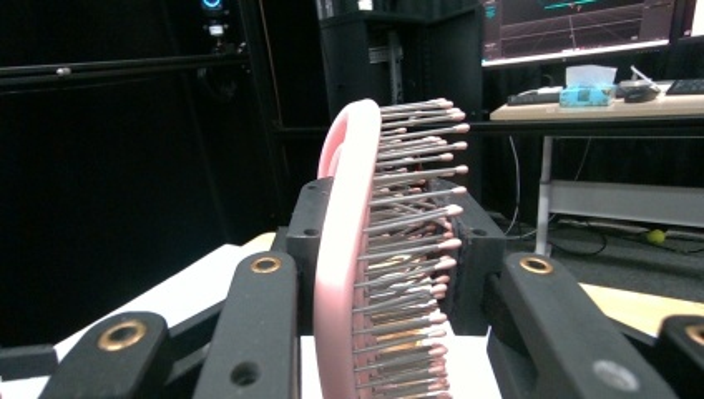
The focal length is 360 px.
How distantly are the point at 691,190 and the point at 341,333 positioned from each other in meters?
1.784

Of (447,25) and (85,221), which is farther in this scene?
(447,25)

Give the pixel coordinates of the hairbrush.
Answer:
(364, 250)

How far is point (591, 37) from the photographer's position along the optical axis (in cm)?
127.6

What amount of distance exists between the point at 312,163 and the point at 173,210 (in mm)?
576

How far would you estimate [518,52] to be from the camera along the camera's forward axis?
1.388 m

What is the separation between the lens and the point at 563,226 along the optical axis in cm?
197.0

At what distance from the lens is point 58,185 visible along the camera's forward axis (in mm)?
998

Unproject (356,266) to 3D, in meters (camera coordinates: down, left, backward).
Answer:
(0.014, -0.001, -0.075)

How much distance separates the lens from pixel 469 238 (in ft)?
0.264

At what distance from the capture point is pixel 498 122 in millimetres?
1063

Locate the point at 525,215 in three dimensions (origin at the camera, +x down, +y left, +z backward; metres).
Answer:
(0.075, -0.821, -1.696)

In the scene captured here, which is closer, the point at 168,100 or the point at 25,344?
the point at 25,344

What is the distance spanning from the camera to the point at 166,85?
1231mm

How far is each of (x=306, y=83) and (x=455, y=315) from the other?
144.6cm

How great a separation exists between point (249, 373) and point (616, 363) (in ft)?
0.168

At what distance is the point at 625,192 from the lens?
1.443 meters

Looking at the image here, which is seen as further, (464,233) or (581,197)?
(581,197)
